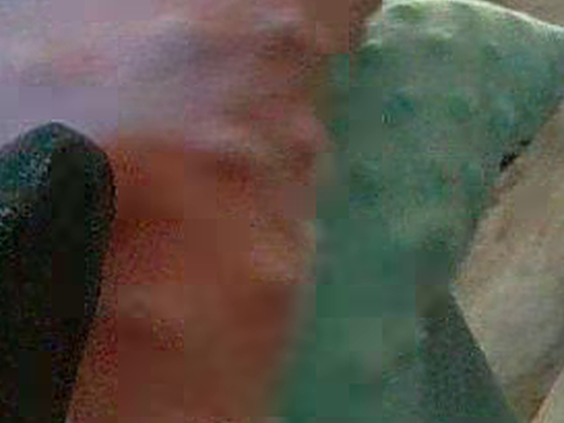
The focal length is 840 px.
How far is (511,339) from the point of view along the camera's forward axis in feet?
2.129

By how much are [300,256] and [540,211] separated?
0.658 metres

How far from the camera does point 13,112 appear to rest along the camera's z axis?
0.391 ft

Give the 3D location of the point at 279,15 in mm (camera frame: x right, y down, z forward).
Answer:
(0, -32, 135)

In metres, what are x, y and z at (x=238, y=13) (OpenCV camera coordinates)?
(-0.007, -0.031, 0.131)

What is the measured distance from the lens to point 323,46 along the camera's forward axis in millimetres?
142

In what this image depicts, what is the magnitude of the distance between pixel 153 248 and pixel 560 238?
65.4 centimetres

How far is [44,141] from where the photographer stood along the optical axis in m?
0.090

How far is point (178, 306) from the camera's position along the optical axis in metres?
0.107

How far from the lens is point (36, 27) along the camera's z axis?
5.06 inches

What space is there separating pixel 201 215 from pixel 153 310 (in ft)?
0.049

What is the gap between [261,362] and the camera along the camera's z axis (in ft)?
0.360

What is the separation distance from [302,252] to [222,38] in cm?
3.5

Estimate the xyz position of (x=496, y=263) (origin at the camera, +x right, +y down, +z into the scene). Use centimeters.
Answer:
(18.2, 4.3, 71.4)

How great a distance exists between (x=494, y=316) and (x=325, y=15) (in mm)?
560

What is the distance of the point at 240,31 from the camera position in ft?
0.422

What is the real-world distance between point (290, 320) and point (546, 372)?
54.4 centimetres

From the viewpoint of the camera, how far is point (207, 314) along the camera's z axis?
4.24 inches
